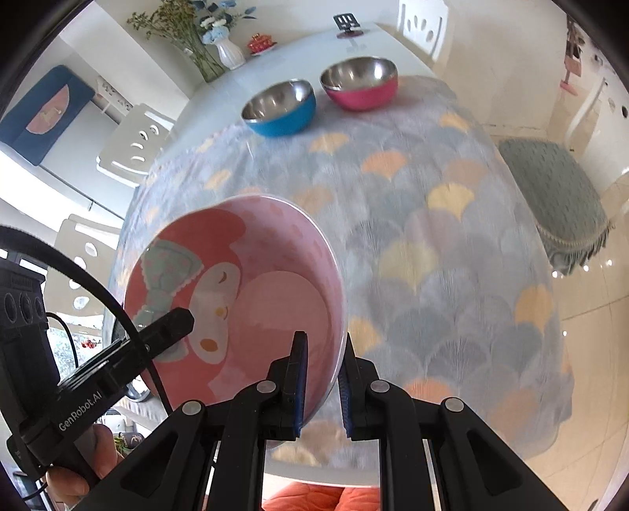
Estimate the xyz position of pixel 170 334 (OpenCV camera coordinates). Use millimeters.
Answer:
(-91, 35, 129)

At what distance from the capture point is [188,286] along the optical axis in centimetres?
15.6

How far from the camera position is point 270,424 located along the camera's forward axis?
6.5cm

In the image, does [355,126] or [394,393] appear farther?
[355,126]

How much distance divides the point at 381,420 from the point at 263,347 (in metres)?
0.113

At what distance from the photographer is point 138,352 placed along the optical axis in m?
0.100

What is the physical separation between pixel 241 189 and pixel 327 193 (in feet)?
0.462

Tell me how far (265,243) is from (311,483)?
24.4cm

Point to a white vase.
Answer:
(230, 53)

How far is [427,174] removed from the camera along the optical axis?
240 millimetres

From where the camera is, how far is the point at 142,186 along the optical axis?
19.16 inches

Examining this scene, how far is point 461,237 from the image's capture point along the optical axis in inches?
8.20

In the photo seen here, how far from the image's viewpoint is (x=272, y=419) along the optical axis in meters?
0.067

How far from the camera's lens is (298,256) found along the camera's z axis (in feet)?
0.473

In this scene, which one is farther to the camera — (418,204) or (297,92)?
(297,92)

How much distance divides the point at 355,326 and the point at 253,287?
0.331 feet

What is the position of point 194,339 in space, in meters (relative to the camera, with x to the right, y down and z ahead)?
(-0.087, 0.043, 0.153)

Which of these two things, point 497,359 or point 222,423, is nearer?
point 222,423
